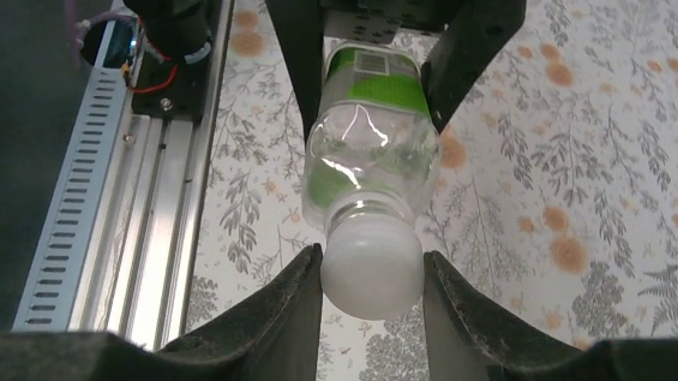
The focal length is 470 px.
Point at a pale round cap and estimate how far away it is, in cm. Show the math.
Position in the image: (372, 271)
Opposite edges: (372, 215), (372, 319)
Size in the image = 319 - 215 = 104 px
True size ≈ 3.3 cm
Depth = focal length × true size / size in the image = 470 × 3.3 / 104 = 14.9 cm
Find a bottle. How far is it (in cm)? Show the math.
Position in the image: (372, 154)
Opposite edges: (305, 174), (431, 191)
Size in the image = √((431 - 305)² + (191 - 174)²) = 127 px
True size ≈ 5.1 cm
Depth = focal length × true size / size in the image = 470 × 5.1 / 127 = 18.9 cm
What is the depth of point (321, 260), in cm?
14.7
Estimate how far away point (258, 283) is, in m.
0.433
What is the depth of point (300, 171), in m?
0.493
